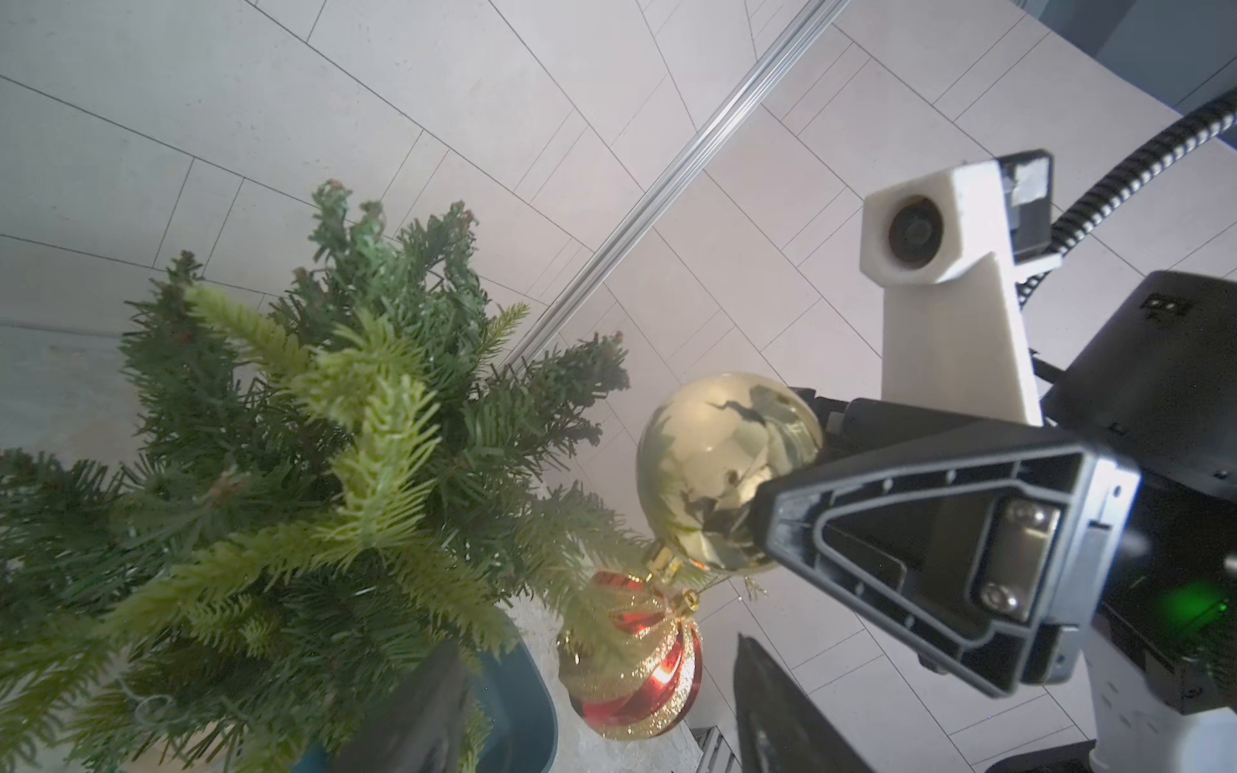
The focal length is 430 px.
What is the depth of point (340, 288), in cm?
13.0
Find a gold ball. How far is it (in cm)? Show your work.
Pixel: (732, 433)
Edges: (681, 555), (760, 377)
Size in pixels = sqrt((760 - 681)^2 + (555 - 377)^2) = 195 px
Physical size ≈ 5.7 cm
Distance from the camera = focal length * physical size / size in pixels = 430 * 5.7 / 195 = 12.6 cm
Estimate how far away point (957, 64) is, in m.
0.590
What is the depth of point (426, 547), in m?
0.154
